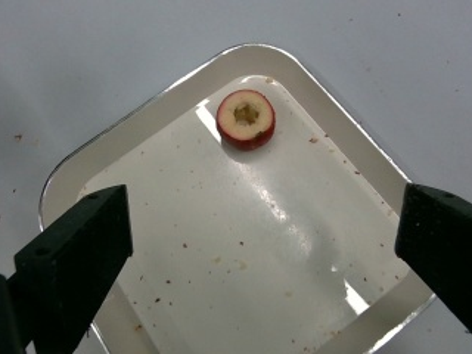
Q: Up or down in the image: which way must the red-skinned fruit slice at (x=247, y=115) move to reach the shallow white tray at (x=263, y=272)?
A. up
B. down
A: B
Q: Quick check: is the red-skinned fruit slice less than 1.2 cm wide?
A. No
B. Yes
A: A
